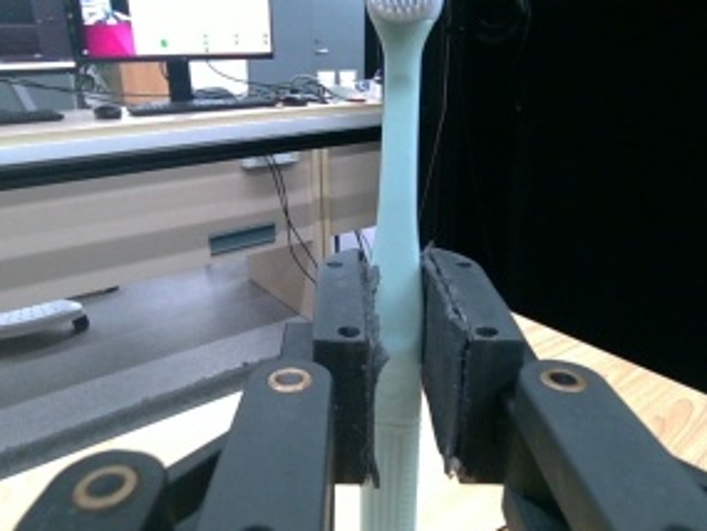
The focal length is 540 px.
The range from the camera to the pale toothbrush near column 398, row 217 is 9.7 centimetres.
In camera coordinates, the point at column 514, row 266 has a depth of 158.5 centimetres.
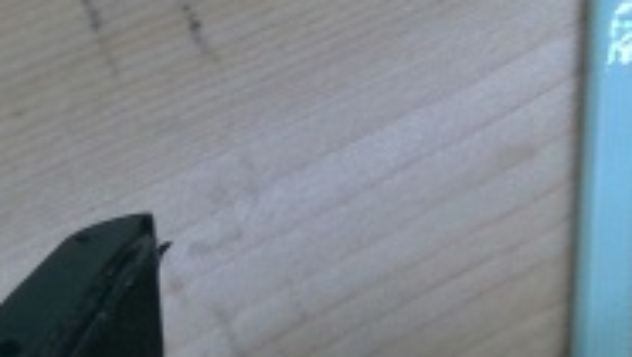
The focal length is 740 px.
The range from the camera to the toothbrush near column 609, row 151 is 16.1 centimetres.
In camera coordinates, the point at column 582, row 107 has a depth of 16.9 centimetres.
